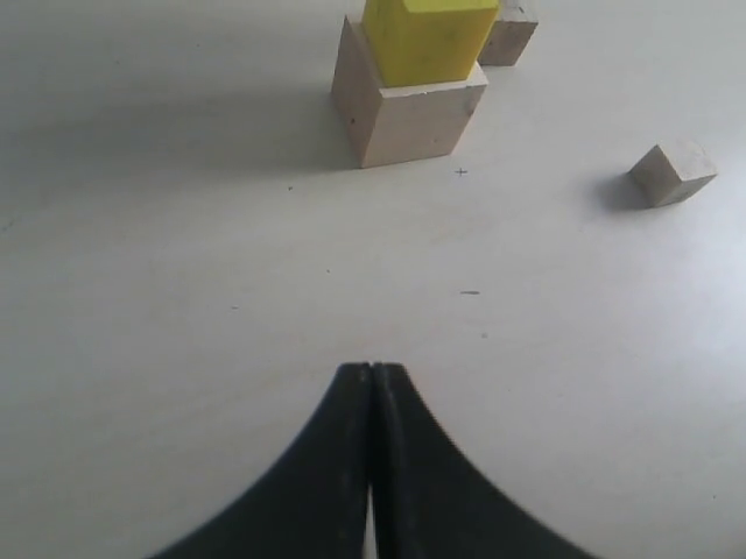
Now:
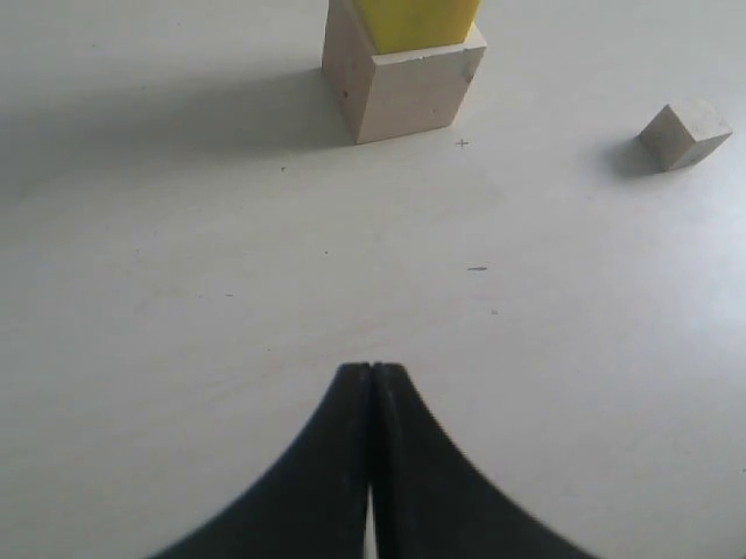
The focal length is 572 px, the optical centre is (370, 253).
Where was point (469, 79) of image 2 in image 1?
[470, 113]
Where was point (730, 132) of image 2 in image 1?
[715, 173]
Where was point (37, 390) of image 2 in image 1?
[49, 389]
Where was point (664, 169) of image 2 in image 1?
[652, 205]
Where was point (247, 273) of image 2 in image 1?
[252, 286]
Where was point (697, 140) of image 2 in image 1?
[683, 180]
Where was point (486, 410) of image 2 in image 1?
[472, 428]
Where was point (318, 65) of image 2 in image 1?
[328, 91]
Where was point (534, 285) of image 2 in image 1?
[523, 311]
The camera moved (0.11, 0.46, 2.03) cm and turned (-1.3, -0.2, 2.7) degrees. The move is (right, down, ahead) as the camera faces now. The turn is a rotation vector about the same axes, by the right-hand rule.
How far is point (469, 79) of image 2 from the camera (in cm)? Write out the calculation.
In image 1: (470, 113)
Lens distortion: small
Without the rotation = (470, 113) rotated by (1.3, 0.2, -2.7) degrees = (466, 94)
Parallax in y = 94 − 79 = 15 px
Pixels from centre = 94 − 253 = -159 px
Depth = (focal length × move down − pixels from centre × move ahead) ÷ parallax = (572 × 0.46 − (-159) × 2.03) ÷ 15 = (263.12 − (-322.77)) ÷ 15 = 585.89 ÷ 15 = 39.1 cm
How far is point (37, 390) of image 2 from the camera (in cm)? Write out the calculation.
In image 1: (49, 389)
Lens distortion: small
Without the rotation = (49, 389) rotated by (1.3, 0.2, -2.7) degrees = (60, 390)
Parallax in x = 60 − 37 = 23 px
Pixels from centre = 60 − 370 = -310 px
Depth = (focal length × move right − pixels from centre × move ahead) ÷ parallax = (572 × 0.11 − (-310) × 2.03) ÷ 23 = (62.92 − (-629.3)) ÷ 23 = 692.22 ÷ 23 = 30.1 cm
